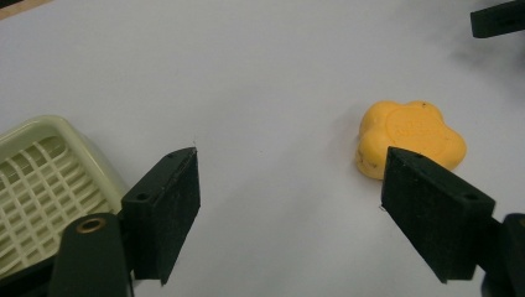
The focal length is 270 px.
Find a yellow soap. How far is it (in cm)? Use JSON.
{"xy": [405, 126], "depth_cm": 16.6}
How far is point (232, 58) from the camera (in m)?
0.25
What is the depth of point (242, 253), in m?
0.16
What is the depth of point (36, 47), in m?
0.26
